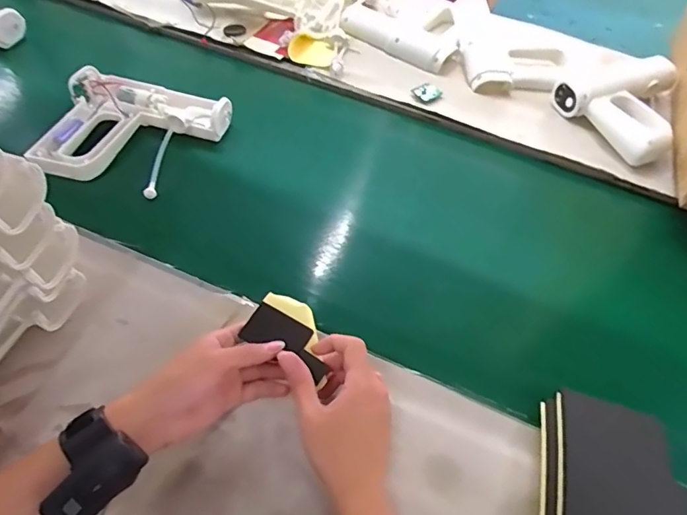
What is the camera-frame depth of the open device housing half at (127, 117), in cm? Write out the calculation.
Opposite edges: (67, 85), (230, 123)
Physical size across the view ≈ 22.2 cm
Size in pixels = √((230 - 67)² + (123 - 85)²) = 167 px
Focal length ≈ 490 px
Depth = focal length · physical size / size in pixels = 490 · 22.2 / 167 = 65.1 cm
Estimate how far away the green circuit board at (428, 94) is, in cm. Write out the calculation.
Opposite edges: (411, 92), (442, 92)
Physical size across the view ≈ 4.8 cm
Size in pixels = 442 - 411 = 31 px
Depth = focal length · physical size / size in pixels = 490 · 4.8 / 31 = 75.9 cm
